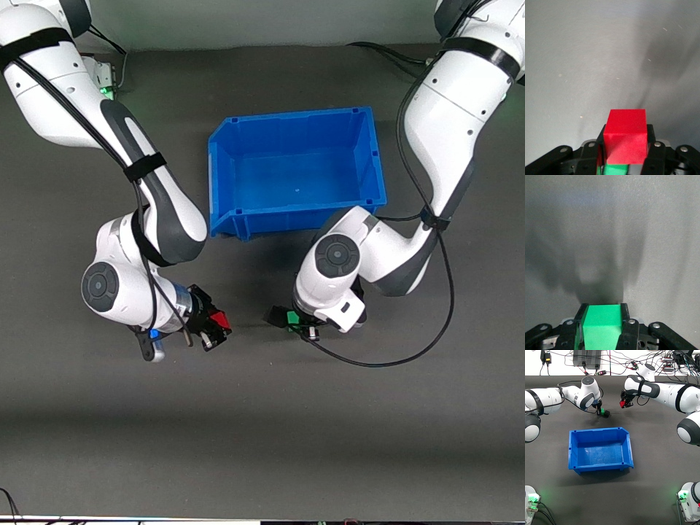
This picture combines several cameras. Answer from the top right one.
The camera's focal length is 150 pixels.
Along the camera's viewing axis, the red cube at (x=625, y=134) is 0.119 m out.
The red cube at (x=625, y=134) is approximately 0.035 m in width.
